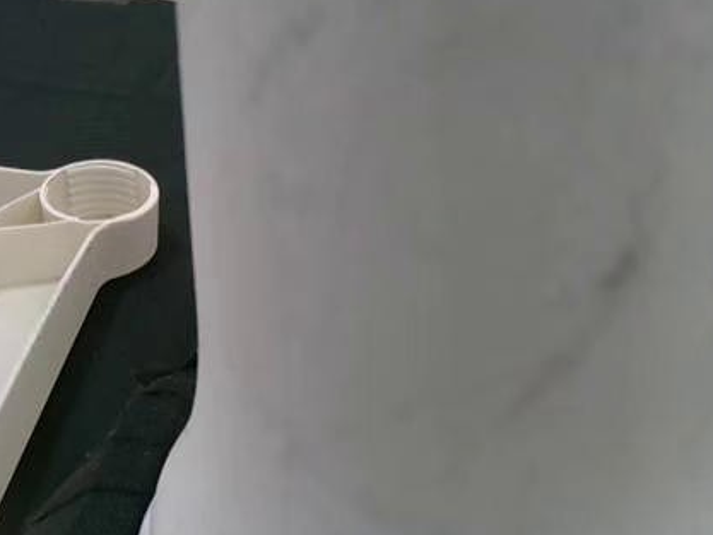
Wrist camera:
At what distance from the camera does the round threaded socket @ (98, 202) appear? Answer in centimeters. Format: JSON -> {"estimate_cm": 35.2}
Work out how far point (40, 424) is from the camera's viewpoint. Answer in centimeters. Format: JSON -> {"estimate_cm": 27.1}
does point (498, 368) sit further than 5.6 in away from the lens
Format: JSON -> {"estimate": false}
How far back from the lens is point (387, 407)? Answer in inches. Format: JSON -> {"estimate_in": 2.5}
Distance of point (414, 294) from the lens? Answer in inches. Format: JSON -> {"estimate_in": 2.4}
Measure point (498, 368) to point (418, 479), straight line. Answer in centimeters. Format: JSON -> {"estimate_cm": 1.3}
